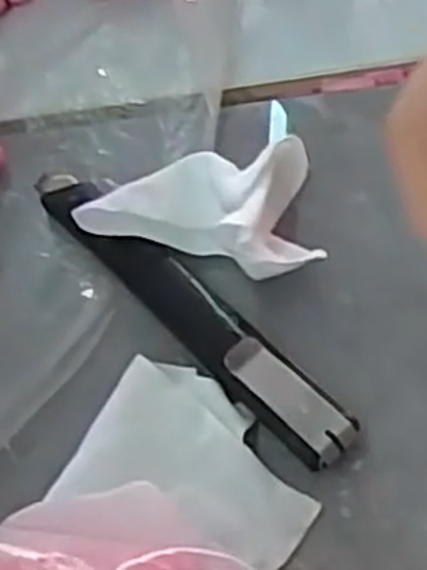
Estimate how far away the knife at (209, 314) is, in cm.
24.4
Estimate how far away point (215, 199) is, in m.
0.241
